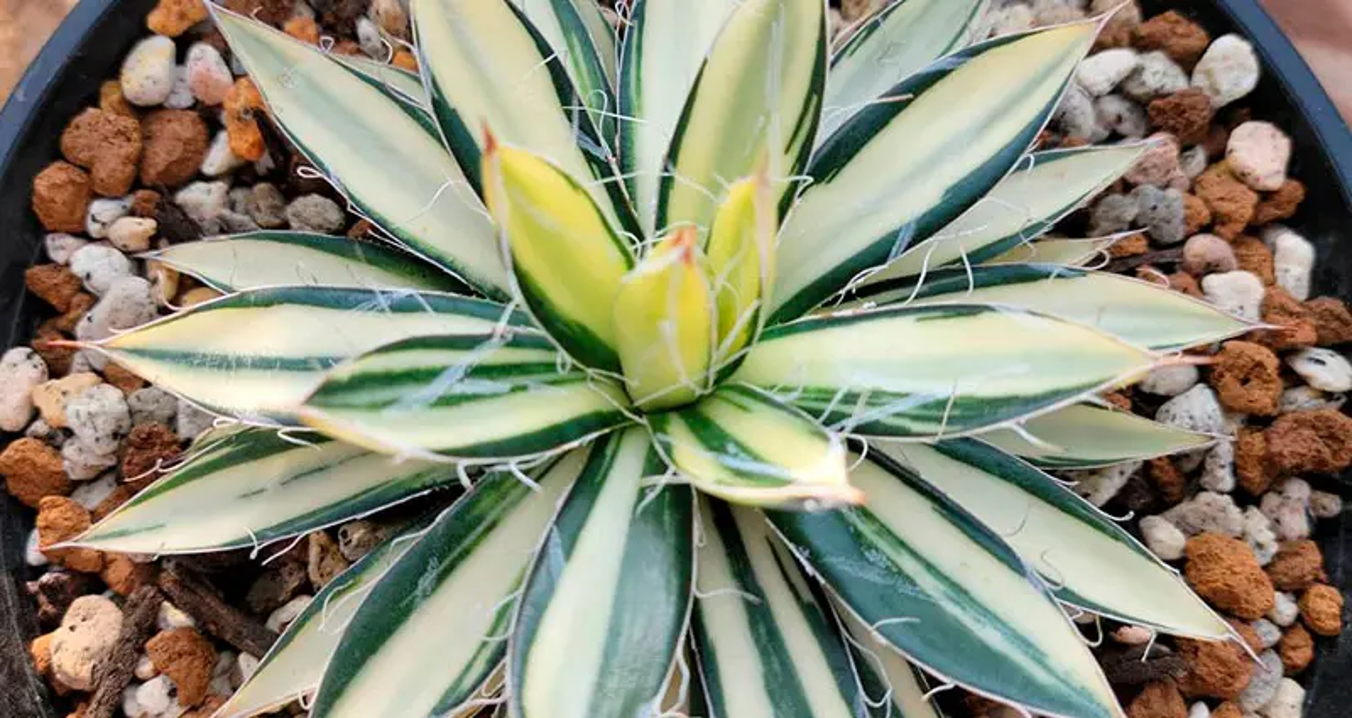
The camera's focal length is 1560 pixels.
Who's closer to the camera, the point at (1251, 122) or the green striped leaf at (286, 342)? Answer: The green striped leaf at (286, 342).
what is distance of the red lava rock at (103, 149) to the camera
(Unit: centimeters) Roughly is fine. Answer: About 20 centimeters.
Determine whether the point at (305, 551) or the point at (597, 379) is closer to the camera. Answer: The point at (597, 379).
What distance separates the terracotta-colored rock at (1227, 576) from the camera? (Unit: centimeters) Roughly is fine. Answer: About 18 centimeters.
